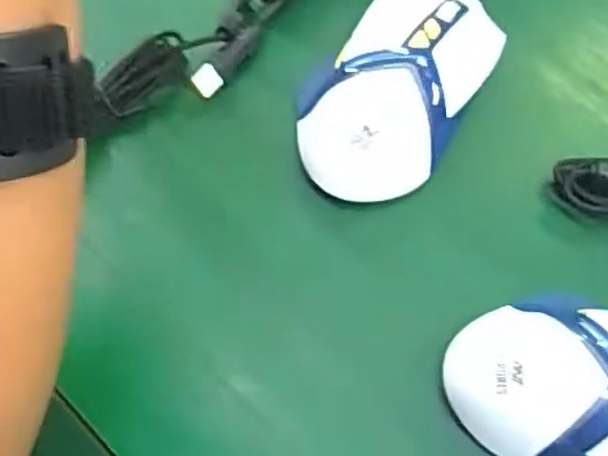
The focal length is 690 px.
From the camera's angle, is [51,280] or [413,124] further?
[413,124]

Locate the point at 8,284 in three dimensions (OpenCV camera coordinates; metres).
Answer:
(-0.084, 0.016, 0.191)

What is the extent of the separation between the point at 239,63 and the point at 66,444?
0.651 feet

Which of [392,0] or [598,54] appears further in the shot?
[598,54]

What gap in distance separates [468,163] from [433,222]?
0.039 m

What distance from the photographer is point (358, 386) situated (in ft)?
1.032

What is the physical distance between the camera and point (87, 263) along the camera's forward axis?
0.317 meters

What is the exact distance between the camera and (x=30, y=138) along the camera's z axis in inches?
6.91

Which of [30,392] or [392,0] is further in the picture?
[392,0]

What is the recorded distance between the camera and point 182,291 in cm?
31.6

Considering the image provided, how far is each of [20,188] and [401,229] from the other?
184 mm

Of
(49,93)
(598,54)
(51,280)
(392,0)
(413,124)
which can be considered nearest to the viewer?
(49,93)

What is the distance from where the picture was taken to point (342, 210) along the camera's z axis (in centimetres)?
32.5

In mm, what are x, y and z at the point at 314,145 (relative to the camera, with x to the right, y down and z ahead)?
(4, -36, 318)

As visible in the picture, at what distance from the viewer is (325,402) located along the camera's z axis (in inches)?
12.30

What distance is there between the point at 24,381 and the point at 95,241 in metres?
0.123

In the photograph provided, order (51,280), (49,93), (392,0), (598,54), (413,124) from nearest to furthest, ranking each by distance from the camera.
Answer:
(49,93)
(51,280)
(413,124)
(392,0)
(598,54)

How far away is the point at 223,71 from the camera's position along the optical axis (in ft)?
1.149

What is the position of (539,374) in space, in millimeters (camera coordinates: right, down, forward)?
(87, 55, 258)

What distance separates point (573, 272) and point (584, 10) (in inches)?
5.82

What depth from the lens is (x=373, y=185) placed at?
1.035 ft

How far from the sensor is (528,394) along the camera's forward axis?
258mm
